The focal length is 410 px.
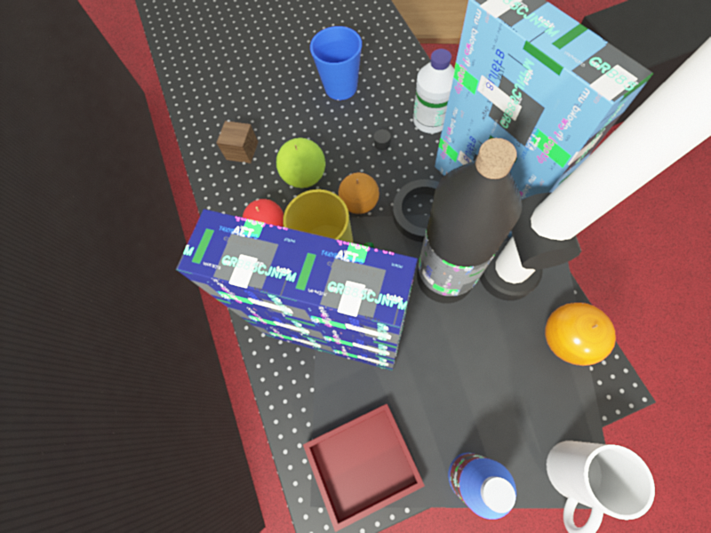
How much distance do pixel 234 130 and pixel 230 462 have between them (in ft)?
2.786

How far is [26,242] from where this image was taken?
0.639 m

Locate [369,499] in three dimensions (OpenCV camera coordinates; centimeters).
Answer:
(1.8, 30.3, 52.6)

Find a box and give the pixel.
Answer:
(303, 285)

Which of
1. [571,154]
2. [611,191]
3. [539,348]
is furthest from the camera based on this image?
[539,348]

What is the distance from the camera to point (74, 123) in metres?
0.969

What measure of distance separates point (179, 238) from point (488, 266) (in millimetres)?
1151

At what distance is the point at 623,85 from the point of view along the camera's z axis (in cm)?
37.1

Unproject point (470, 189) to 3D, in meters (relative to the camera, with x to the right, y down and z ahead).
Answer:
(0.105, -0.070, 0.371)

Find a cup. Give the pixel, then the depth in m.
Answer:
(338, 51), 0.744 m

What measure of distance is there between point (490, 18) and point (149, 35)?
2.520 ft

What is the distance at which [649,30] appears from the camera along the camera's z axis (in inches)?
51.20

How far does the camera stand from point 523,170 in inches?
20.41

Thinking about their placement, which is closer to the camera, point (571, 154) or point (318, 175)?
point (571, 154)

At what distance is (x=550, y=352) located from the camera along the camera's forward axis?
0.580 meters

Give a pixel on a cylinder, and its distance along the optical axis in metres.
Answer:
(381, 139), 0.705 metres

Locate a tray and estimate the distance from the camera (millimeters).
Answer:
[362,467], 540 millimeters

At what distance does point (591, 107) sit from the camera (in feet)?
1.263

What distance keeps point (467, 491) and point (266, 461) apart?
91.2cm

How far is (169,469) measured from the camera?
2.548 ft

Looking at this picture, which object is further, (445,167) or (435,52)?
(445,167)
